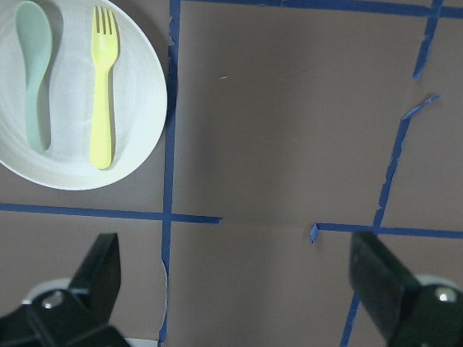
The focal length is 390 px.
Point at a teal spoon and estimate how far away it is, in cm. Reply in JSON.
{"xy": [33, 29], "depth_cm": 35.7}
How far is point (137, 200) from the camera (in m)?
0.434
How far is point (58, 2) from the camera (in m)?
0.358
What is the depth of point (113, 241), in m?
0.137
